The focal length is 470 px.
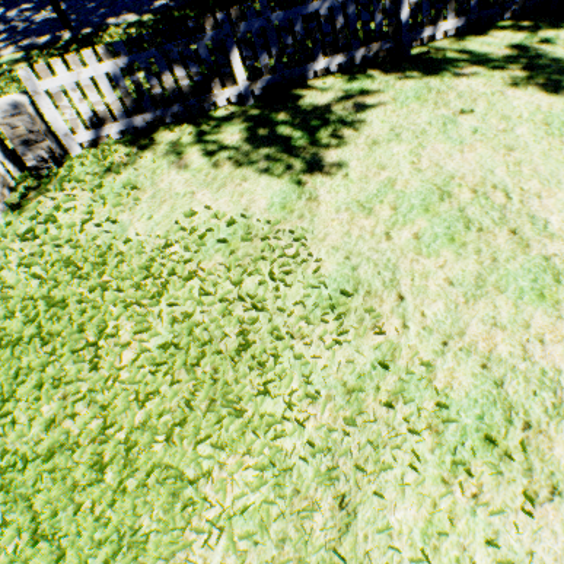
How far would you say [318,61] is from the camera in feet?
20.9

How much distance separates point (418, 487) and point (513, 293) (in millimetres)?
1644

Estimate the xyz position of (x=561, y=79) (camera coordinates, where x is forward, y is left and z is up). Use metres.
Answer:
(5.24, -3.51, 2.53)

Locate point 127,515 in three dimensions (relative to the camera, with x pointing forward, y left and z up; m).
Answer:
(3.24, 0.94, -1.41)

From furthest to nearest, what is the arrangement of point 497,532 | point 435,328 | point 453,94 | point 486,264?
point 453,94 > point 486,264 > point 435,328 > point 497,532

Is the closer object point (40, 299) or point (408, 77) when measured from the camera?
point (40, 299)

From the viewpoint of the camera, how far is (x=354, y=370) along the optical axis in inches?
140

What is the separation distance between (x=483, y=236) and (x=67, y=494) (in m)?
3.72

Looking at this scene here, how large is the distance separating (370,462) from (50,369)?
9.26 feet

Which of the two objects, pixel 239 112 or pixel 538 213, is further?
pixel 239 112

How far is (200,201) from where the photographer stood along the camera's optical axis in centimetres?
535

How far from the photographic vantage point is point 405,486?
2988mm

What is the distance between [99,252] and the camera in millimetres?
5074

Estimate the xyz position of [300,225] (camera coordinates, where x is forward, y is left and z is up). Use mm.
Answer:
(4702, -203, 597)

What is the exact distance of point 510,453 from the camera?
2877 mm

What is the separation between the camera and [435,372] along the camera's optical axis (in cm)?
337

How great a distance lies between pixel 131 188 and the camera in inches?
228

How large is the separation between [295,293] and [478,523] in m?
2.14

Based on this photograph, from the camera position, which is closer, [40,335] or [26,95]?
[40,335]

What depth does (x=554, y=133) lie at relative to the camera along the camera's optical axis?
4.65 m

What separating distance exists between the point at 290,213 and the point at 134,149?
114 inches

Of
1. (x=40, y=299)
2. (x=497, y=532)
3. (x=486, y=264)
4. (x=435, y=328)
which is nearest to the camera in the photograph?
(x=497, y=532)

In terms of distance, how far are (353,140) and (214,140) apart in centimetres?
191
